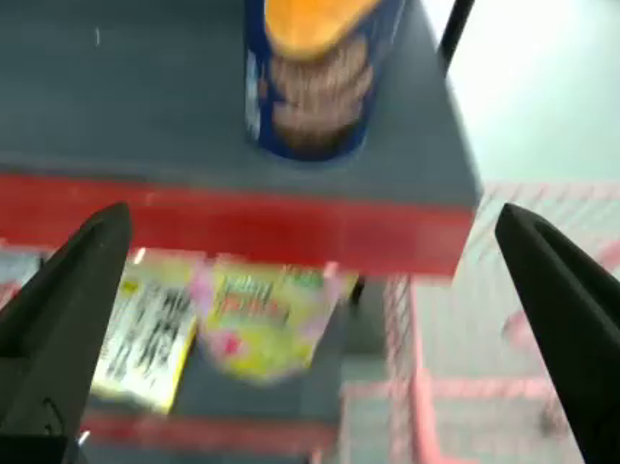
**How far does the camera sit from the spot at (x=415, y=102)? In m, please.**
0.276 m from the camera.

**The spot at (x=607, y=315) — depth? In m, please.**
Somewhere near 0.090 m.

**Work out how far the spot at (x=215, y=369) is from the camera's viewpoint. In m, please.**
Roughly 0.583 m from the viewpoint.

**Say how far the spot at (x=215, y=369) is from the spot at (x=57, y=322). In m, please.**
roughly 0.532 m

**Distance of the spot at (x=60, y=376) from the lens? In m, please.**
Roughly 0.080 m.

